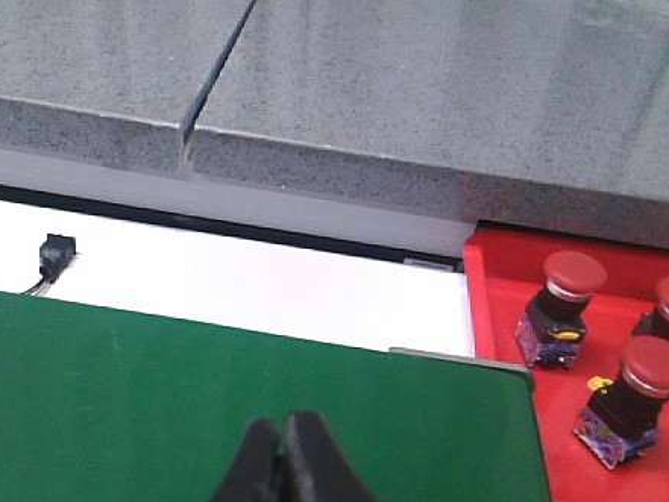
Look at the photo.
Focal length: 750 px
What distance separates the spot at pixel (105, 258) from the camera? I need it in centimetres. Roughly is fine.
The spot at pixel (105, 258) sits about 54 cm away.
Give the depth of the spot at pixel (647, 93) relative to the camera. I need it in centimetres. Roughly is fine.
About 68 cm from the camera.
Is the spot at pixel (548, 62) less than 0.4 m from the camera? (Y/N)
N.
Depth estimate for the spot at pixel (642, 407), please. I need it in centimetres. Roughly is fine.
The camera is 43 cm from the spot at pixel (642, 407).
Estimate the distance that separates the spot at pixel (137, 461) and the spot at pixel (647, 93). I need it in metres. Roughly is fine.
roughly 0.55 m
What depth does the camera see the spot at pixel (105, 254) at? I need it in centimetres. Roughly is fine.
Roughly 54 cm.
